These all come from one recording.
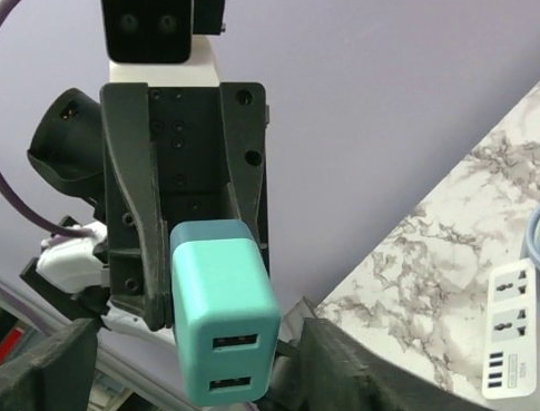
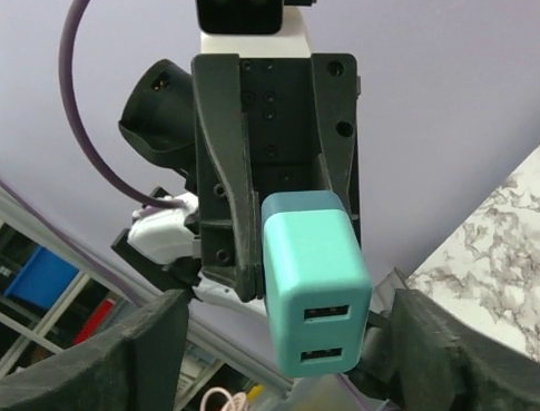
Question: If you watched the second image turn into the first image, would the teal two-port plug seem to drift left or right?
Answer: left

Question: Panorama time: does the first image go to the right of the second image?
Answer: yes

